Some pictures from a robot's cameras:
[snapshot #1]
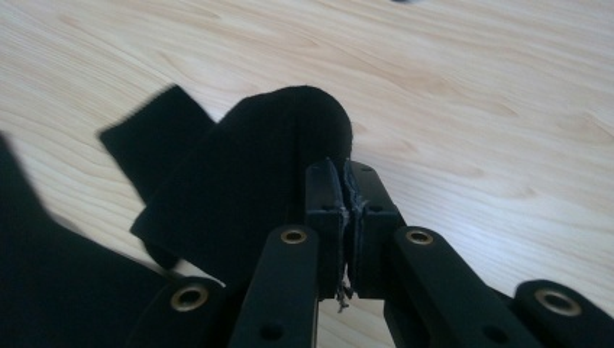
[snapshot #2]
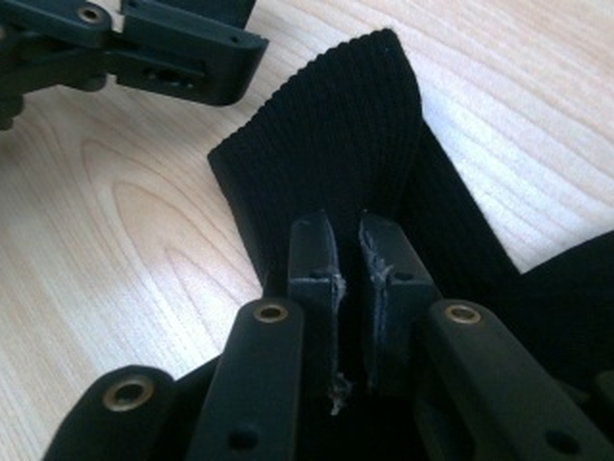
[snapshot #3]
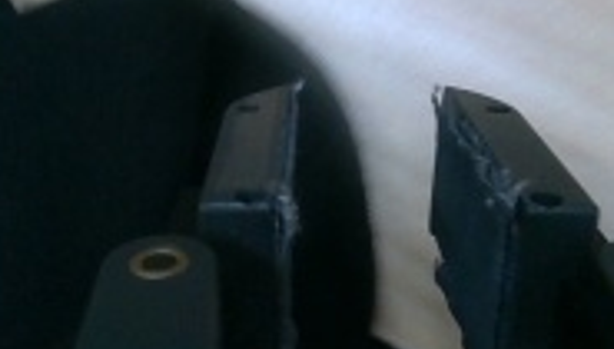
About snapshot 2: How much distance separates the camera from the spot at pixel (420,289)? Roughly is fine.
7cm.
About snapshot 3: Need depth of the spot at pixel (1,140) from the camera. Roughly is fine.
14cm.
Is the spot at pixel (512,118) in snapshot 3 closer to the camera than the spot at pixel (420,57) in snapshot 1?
Yes.
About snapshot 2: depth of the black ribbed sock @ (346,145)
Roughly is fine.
11cm.
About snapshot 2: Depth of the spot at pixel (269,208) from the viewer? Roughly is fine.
12cm.
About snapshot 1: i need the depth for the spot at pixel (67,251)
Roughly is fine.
20cm.
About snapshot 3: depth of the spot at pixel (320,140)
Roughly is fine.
13cm.
